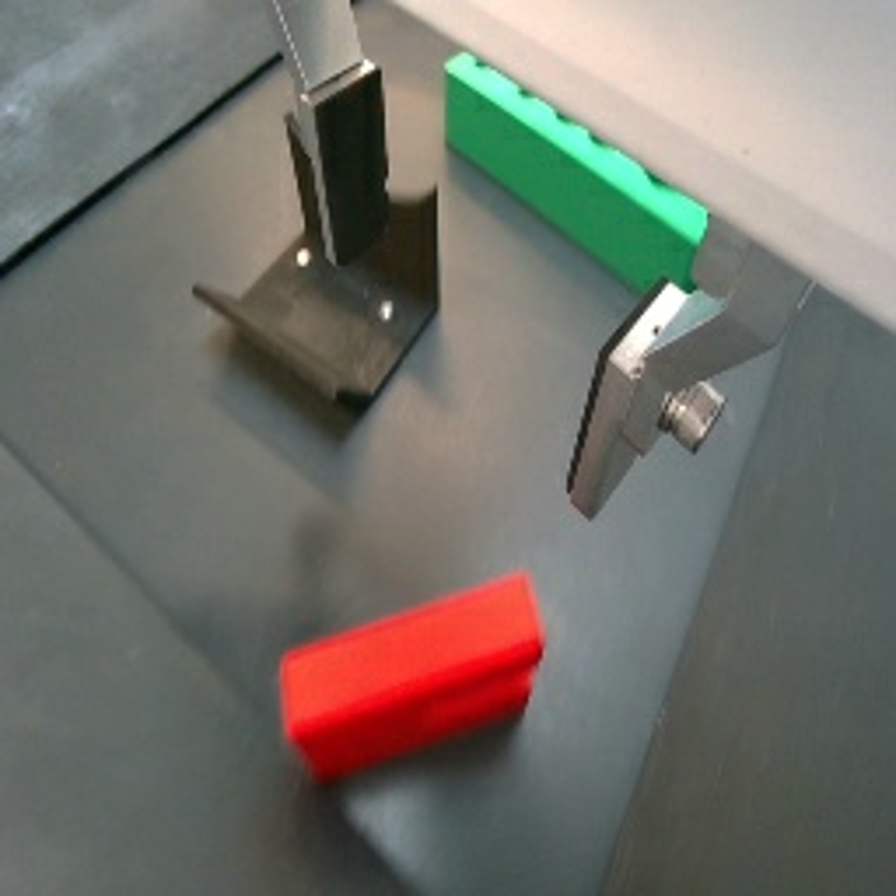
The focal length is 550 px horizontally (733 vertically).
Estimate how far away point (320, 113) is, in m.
0.143
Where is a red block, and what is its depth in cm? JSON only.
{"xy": [369, 694], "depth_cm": 20.4}
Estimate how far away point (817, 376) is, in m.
0.315
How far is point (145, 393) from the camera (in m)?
0.353
